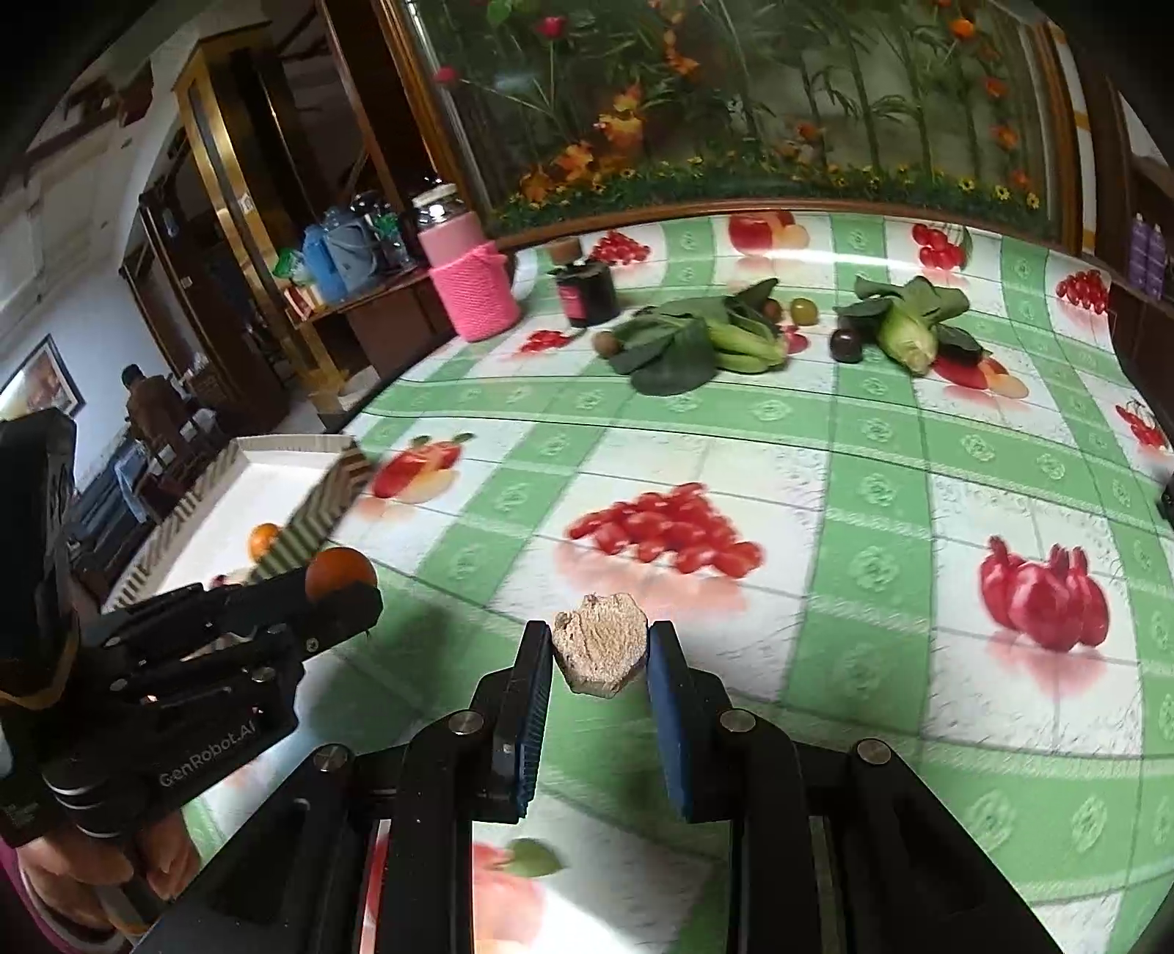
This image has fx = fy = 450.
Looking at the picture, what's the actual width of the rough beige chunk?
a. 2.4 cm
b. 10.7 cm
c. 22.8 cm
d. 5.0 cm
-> a
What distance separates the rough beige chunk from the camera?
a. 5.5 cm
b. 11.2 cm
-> b
